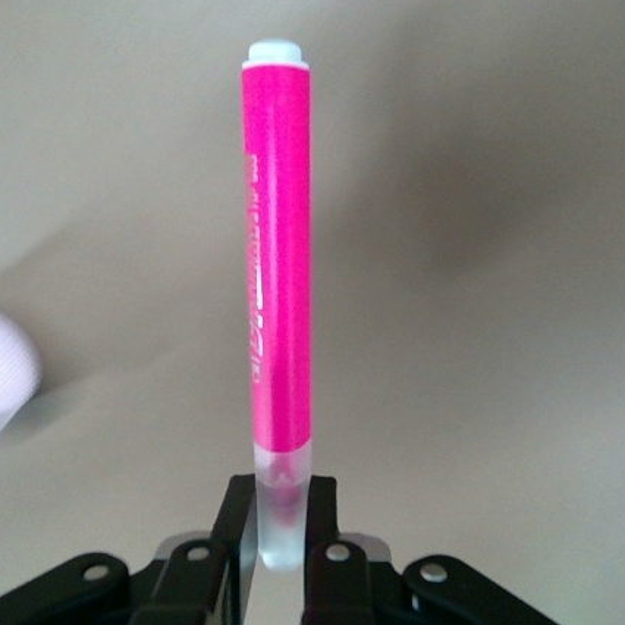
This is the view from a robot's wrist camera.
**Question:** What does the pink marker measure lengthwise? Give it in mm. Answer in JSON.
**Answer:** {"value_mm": 133}

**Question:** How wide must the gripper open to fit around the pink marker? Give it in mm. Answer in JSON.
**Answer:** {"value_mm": 15}

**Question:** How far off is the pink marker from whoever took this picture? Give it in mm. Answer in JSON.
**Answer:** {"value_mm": 120}

